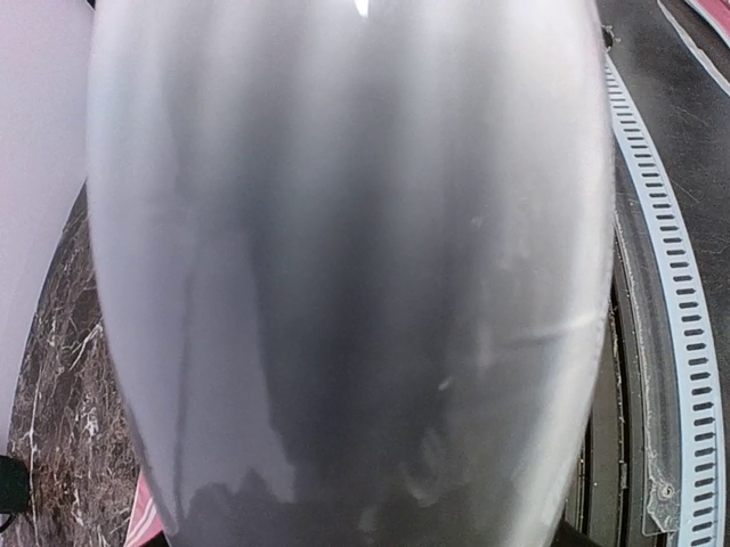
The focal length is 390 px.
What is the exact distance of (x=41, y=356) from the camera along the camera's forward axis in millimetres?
433

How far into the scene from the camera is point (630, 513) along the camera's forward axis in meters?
0.180

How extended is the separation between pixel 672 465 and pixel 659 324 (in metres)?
0.102

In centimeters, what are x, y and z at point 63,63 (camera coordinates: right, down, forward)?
(-57.4, -41.7, 54.0)

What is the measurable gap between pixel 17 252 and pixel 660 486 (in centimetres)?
84.0

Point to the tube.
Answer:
[343, 262]

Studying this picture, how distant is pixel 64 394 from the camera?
1.262 ft

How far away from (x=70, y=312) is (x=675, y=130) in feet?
2.471

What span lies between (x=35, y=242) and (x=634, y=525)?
0.837m

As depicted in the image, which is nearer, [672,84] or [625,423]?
[625,423]

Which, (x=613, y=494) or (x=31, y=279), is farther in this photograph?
(x=31, y=279)

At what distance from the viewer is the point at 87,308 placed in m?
0.431

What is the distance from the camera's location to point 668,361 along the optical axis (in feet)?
0.688

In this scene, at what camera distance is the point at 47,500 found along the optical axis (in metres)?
0.328

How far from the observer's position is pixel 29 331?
1.601 ft

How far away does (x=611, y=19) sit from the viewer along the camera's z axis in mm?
356

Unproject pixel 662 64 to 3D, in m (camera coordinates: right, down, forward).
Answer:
(0.352, -0.242, 0.306)

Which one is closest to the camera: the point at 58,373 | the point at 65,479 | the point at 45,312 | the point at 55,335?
the point at 65,479
